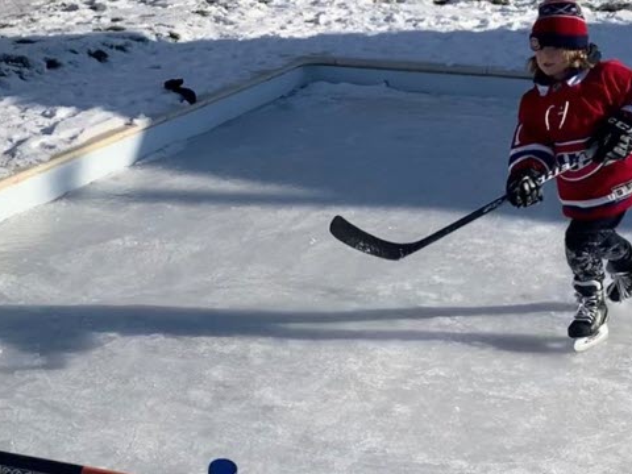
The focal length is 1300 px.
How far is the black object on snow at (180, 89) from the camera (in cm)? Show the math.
Edge pixels: (165, 81), (196, 101)
Physical size ≈ 15.9 cm
Apparent size = √((196 - 165)² + (101 - 81)²) = 37 px
Depth = focal length · physical size / apparent size = 1300 · 15.9 / 37 = 558.6 cm
